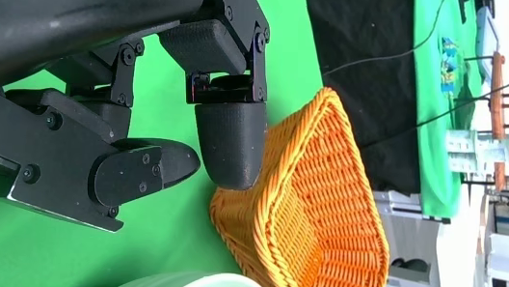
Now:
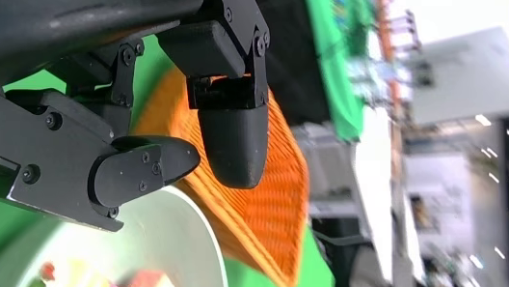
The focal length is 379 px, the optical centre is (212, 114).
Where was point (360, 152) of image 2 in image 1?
[446, 232]
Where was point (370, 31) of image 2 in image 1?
[481, 101]
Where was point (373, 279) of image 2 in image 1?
out of view
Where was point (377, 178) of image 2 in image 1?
[461, 263]
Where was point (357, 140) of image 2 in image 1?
[447, 222]
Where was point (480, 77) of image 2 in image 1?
out of view
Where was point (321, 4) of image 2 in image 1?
[430, 68]
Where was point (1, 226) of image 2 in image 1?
[75, 279]
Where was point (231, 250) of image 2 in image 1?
out of view
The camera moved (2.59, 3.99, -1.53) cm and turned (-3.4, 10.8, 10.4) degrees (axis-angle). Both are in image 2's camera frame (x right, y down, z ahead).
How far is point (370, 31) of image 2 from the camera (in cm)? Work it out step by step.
Match in image 1: (481, 101)
Lens distortion: too large to triangulate
Estimated depth ≈ 116.8 cm
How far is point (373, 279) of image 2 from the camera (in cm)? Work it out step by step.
Match in image 1: out of view, so can't triangulate
Estimated depth ≈ 178.6 cm
